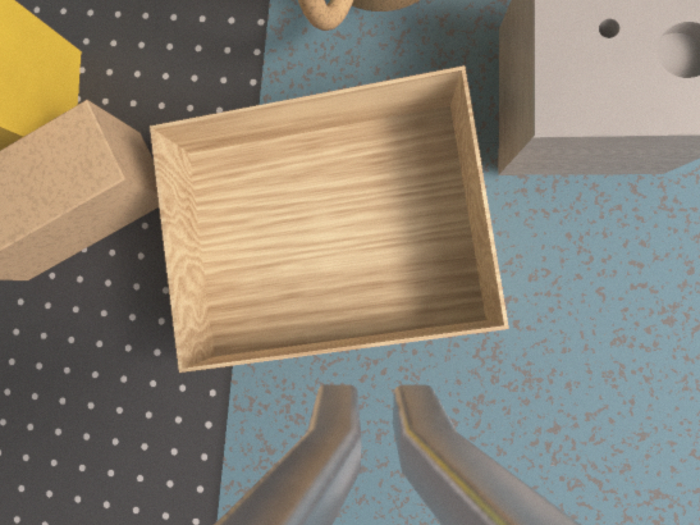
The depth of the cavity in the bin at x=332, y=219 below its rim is 4.1cm.
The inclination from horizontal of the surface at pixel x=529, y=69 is 88°.
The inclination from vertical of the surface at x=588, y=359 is 90°.
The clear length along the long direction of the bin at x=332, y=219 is 14.1cm.
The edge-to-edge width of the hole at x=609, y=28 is 0.8cm.
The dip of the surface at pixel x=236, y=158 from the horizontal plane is 0°.
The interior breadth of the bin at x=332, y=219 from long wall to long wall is 11.0cm.
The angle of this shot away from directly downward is 6°.
